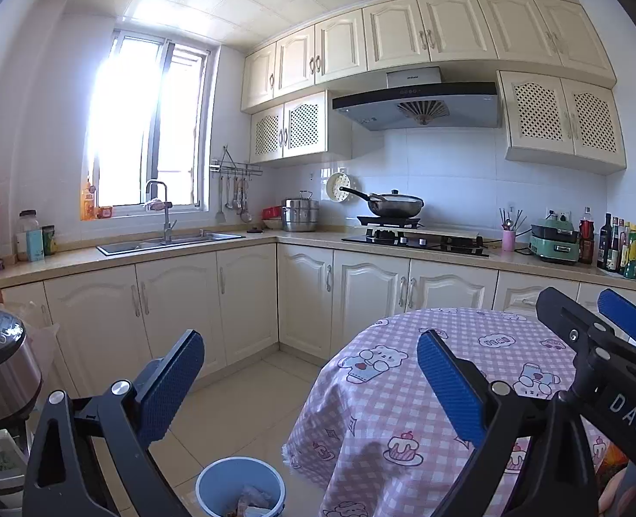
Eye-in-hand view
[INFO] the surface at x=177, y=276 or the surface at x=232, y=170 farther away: surface at x=232, y=170
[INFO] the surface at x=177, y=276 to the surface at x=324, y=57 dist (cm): 157
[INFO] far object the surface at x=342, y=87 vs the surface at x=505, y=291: surface at x=342, y=87
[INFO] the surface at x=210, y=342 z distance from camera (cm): 128
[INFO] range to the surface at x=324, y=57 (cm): 138
